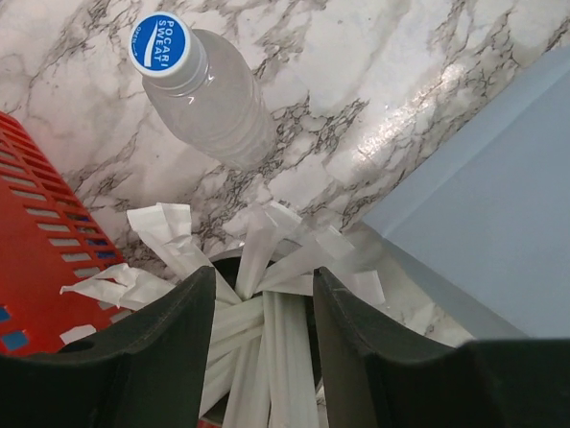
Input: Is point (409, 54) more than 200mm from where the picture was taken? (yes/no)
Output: Yes
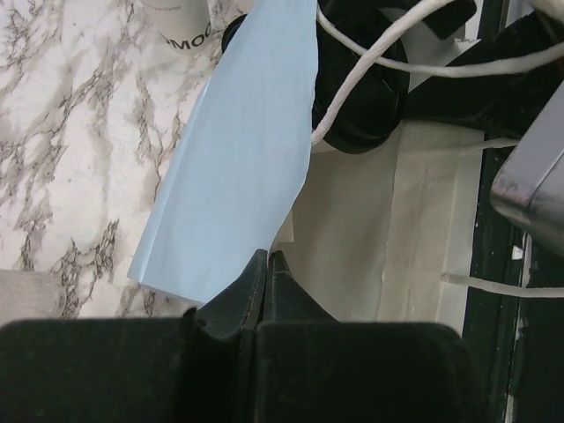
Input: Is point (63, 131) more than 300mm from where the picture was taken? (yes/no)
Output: Yes
